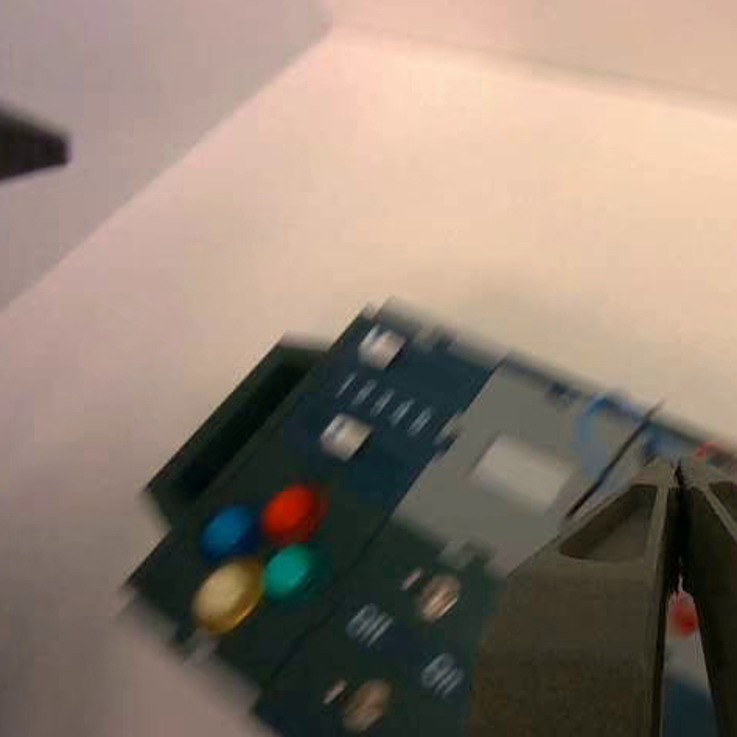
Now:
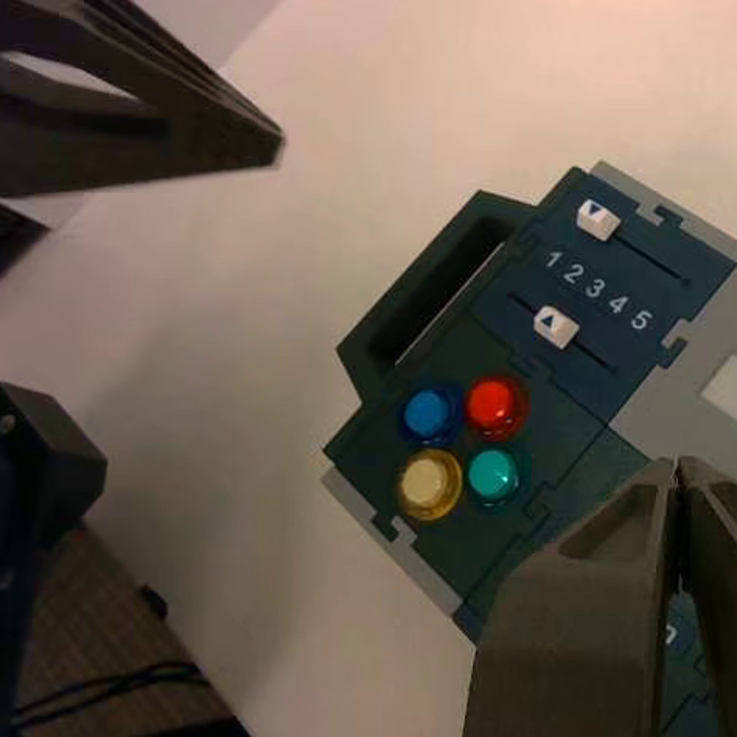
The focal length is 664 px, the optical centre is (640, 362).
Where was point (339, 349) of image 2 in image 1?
[149, 487]
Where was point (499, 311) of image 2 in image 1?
[301, 430]
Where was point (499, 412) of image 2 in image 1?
[297, 515]
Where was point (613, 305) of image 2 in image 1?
[401, 408]
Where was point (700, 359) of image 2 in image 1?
[473, 442]
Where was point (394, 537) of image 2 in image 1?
[195, 648]
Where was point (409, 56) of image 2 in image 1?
[240, 242]
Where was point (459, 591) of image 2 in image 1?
[260, 682]
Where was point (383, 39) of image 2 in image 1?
[216, 231]
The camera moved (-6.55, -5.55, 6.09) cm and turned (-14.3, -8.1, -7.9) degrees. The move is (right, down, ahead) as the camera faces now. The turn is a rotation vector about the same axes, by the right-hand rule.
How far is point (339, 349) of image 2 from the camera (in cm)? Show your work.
In image 1: (149, 487)
Lens distortion: too large to triangulate
Depth by eye ≈ 34.9 cm
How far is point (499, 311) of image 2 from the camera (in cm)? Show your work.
In image 1: (301, 430)
Lens distortion: small
Without the rotation = (301, 430) rotated by (14.3, 8.1, 7.9) degrees = (414, 225)
Parallax in y = 225 − 311 = -86 px
Pixels from centre = 225 − 362 = -137 px
Depth = (focal length × move down − pixels from centre × move ahead) / parallax = (664 × (-5.55) − (-137) × 6.09) / (-86) = (-3685.2 − (-834.33)) / (-86) = -2850.87 / (-86) = 33.1 cm
